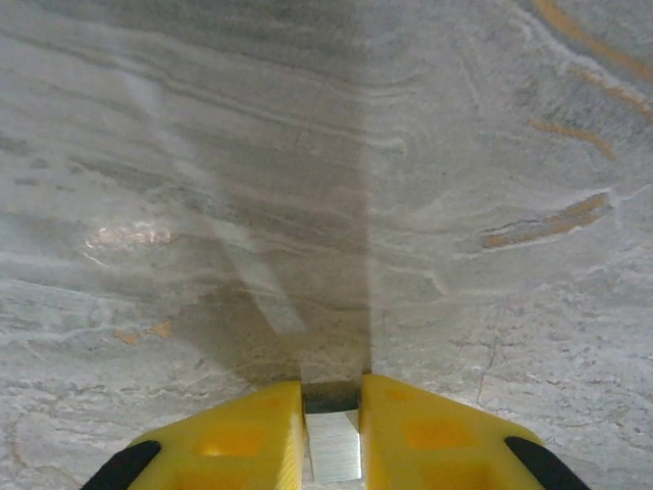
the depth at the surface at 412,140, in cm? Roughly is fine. 6 cm.
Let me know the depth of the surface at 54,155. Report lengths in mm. 61 mm.
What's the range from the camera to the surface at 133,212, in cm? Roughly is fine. 7 cm.
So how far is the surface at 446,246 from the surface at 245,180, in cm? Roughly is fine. 4 cm.
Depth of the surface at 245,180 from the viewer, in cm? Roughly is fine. 7 cm.
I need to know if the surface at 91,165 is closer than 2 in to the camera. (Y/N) N.
